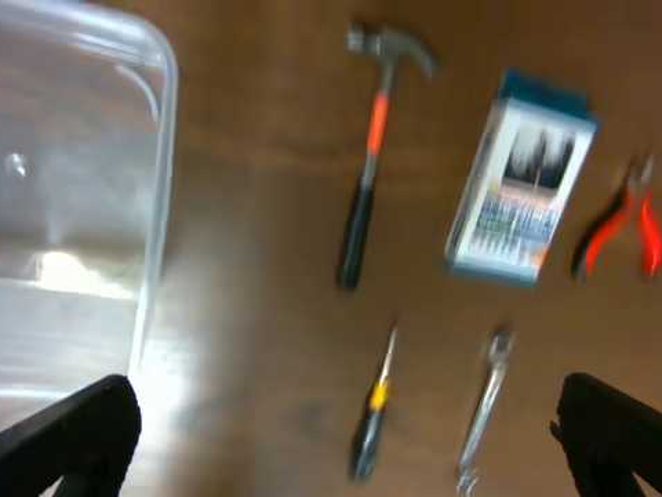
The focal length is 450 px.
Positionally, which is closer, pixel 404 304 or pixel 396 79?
pixel 396 79

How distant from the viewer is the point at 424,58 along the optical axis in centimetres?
30.6

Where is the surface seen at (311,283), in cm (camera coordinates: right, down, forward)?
(-1.5, 2.7, 34.2)

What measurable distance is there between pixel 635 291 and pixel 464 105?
24.7cm

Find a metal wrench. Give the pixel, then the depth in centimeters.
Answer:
[484, 406], 40.0 centimeters

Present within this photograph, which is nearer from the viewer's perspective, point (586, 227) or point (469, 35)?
point (469, 35)

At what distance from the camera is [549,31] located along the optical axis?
1.039 feet

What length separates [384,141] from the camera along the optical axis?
319 millimetres

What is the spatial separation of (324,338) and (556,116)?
0.238 metres

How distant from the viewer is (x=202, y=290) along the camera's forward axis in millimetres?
328

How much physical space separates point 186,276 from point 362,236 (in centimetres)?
12.9

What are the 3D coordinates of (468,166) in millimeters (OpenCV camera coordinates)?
(104, -62, 336)

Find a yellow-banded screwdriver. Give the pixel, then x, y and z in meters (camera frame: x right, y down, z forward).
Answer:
[374,406], at (0.036, 0.131, 0.371)

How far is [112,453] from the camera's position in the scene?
0.087 meters

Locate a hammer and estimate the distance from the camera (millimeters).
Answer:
[370, 164], 315 millimeters

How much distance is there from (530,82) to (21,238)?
0.370 meters

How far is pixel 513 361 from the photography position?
401mm

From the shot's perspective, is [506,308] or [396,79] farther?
[506,308]

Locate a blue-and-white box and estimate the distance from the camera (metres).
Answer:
(520,180), 0.322 metres

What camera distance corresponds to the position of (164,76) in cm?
28.1

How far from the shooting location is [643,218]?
37.5 centimetres
